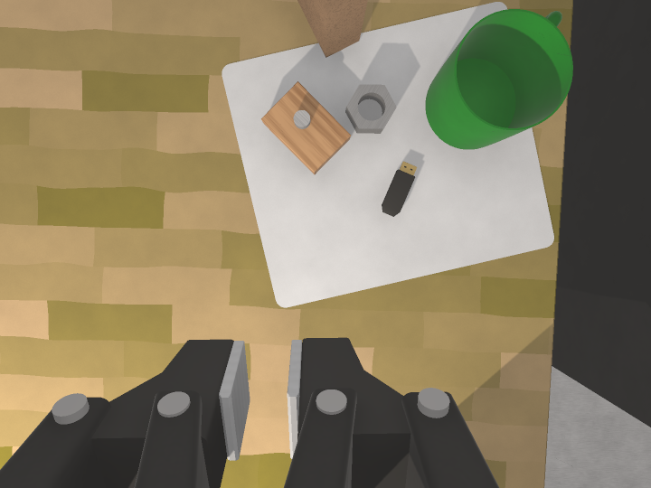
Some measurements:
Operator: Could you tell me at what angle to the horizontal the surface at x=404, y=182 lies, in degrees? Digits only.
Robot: 0
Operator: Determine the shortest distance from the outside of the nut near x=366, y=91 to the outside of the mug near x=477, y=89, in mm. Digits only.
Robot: 30
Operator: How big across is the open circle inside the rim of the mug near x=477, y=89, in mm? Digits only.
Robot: 82
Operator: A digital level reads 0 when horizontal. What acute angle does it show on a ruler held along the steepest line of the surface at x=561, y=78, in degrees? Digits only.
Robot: 90
